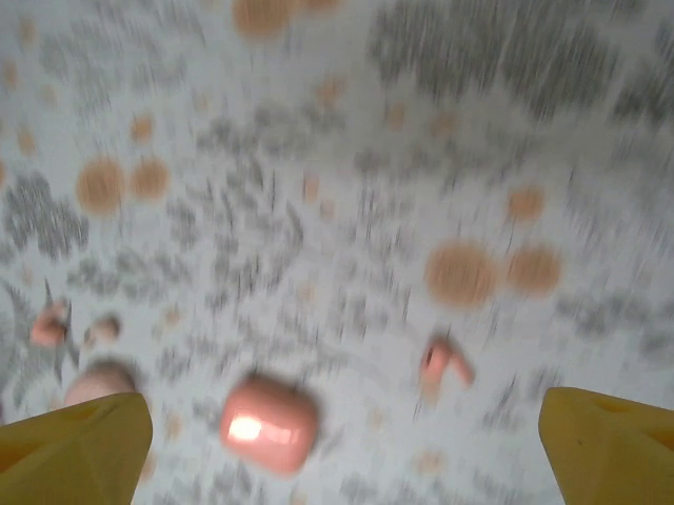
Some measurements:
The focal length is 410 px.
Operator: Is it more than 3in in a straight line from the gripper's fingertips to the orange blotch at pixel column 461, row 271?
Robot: Yes
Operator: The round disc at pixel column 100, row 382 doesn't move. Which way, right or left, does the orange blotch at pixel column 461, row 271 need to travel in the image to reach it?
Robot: left
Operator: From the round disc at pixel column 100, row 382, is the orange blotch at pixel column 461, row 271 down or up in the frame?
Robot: up
